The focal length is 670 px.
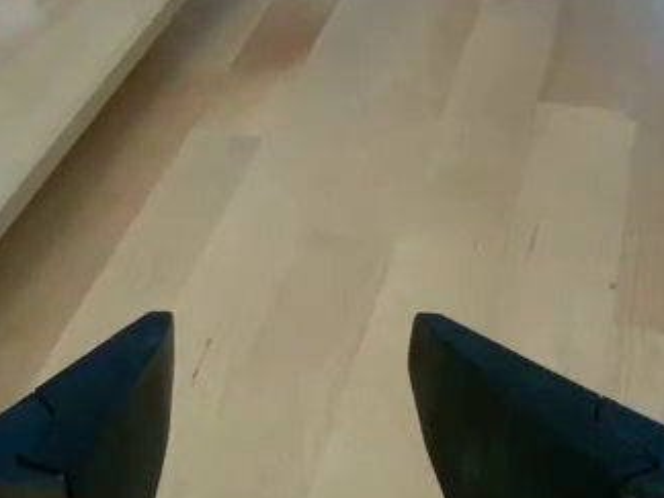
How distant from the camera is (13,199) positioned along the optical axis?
314mm

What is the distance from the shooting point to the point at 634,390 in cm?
27.5

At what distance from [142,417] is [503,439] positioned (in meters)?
0.044

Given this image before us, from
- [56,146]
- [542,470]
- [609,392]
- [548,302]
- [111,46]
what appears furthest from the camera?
[111,46]

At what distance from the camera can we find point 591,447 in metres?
0.068

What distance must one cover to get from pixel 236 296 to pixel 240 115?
5.19 inches

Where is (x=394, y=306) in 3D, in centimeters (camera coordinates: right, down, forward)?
(2.7, 2.6, 30.7)

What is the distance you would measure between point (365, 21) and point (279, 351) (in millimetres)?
248

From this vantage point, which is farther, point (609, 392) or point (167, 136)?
point (167, 136)

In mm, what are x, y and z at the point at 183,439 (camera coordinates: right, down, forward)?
(-63, 81, 276)

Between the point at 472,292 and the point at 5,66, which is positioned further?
the point at 5,66

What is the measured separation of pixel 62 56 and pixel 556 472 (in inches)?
15.27

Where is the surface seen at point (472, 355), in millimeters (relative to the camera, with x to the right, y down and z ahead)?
(18, 14, 91)

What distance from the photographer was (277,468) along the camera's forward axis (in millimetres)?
265

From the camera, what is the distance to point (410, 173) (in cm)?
35.6

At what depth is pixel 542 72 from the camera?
15.44 inches

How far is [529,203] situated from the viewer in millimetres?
336

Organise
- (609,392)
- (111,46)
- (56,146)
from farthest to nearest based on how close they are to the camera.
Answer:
(111,46)
(56,146)
(609,392)

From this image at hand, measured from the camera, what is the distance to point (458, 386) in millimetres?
91

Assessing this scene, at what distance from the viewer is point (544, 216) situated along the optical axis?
0.331 metres

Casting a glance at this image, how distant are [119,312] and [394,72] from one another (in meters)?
0.216

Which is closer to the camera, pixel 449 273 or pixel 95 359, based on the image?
pixel 95 359

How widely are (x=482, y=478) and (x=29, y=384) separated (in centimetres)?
26.8
